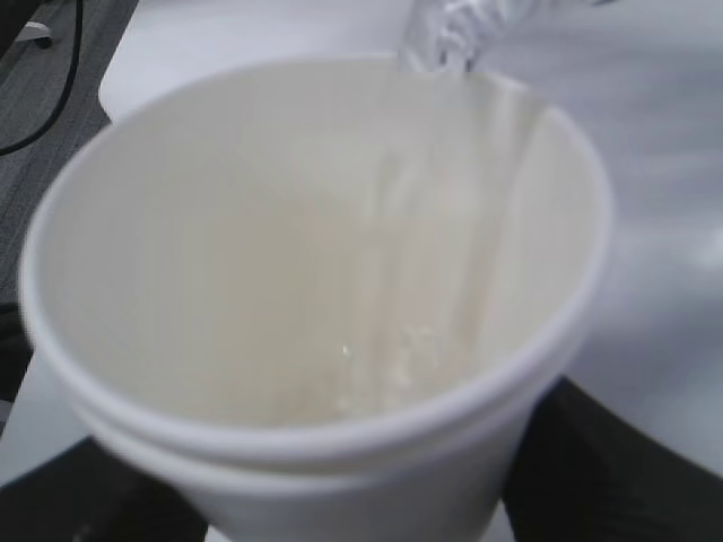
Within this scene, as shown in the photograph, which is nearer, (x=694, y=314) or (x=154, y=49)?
(x=694, y=314)

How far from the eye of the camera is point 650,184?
8.71 inches

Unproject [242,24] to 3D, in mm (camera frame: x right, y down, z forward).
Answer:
(-77, -143, 352)

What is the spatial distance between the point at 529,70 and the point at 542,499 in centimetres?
24.9

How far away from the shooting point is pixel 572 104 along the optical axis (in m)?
0.262

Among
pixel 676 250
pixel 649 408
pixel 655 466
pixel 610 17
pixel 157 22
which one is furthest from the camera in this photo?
pixel 157 22

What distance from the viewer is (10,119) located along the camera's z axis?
5.094 ft

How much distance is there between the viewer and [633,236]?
0.206 metres

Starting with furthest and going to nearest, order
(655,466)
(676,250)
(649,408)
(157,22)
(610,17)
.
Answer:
(157,22) → (610,17) → (676,250) → (649,408) → (655,466)

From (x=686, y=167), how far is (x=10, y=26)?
41.9 cm

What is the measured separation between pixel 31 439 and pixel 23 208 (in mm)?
1317

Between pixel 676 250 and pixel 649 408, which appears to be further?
pixel 676 250

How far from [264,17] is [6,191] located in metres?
1.285

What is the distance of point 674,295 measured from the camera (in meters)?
0.186

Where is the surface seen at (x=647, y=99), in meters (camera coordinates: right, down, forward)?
(0.130, -0.069, 0.256)

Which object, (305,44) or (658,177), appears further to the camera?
(305,44)

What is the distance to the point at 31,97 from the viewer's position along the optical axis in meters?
1.601

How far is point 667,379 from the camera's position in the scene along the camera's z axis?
6.60 inches

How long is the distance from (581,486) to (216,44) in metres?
0.332

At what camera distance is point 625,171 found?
229 mm

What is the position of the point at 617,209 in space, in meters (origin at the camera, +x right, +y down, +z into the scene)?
(0.098, -0.016, 0.216)

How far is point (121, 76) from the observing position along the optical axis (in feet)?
1.085
